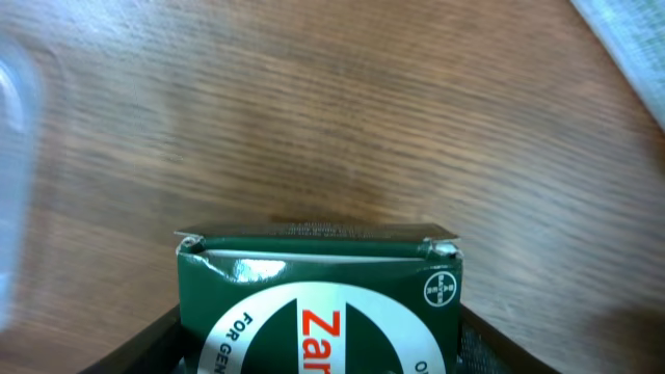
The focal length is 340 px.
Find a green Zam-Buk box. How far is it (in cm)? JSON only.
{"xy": [315, 297], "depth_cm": 7.0}
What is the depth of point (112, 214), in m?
0.12
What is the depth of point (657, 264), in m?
0.11
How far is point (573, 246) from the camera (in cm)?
11.4
